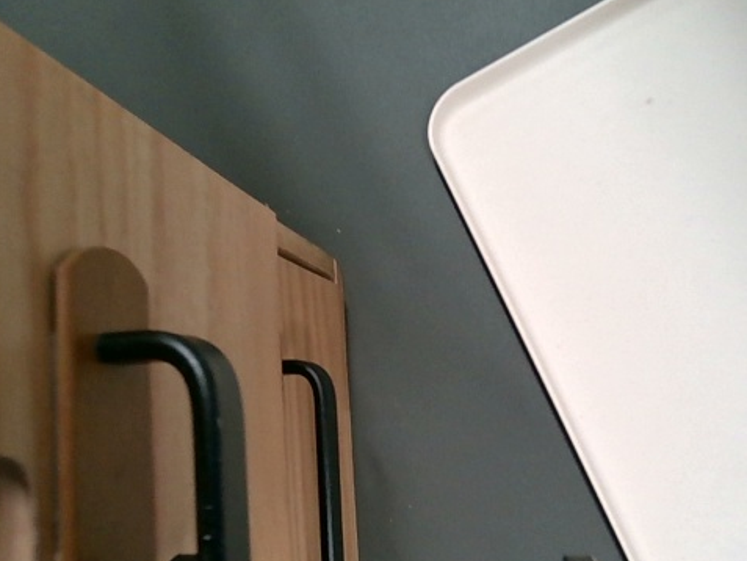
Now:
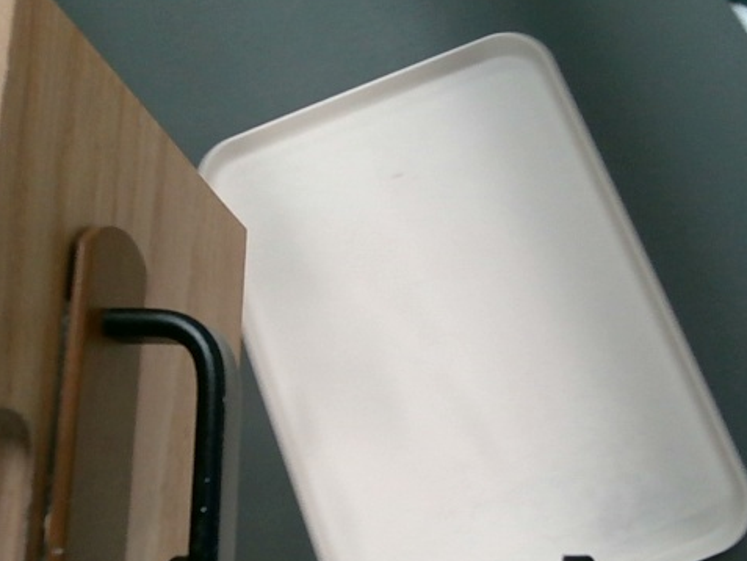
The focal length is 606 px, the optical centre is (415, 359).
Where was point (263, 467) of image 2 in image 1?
[533, 431]
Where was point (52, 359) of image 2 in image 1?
moved
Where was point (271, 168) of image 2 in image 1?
[505, 110]
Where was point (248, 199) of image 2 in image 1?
[483, 148]
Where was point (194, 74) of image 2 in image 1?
[407, 18]
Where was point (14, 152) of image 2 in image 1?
moved
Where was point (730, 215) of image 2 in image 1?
out of view
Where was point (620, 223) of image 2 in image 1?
out of view
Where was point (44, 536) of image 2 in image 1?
moved
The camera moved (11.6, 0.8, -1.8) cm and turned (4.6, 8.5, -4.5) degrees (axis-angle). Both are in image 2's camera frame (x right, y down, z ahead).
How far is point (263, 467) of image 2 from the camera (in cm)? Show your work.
In image 1: (533, 431)
Lens distortion: small
With the camera's turn undone = (533, 431) rotated by (-4.6, -8.5, 4.5) degrees = (435, 485)
Shift in x = 435 - 263 = 172 px
Pixels from centre = 435 - 415 = 20 px
Depth = (focal length * move right - pixels from centre * move ahead) / shift = (606 * 11.6 - 20 * (-1.8)) / 172 = (7029.6 - (-36)) / 172 = 7065.6 / 172 = 41.1 cm
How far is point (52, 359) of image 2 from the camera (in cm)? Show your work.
In image 1: it moved, so can't triangulate
Depth by eye ≈ 14.2 cm
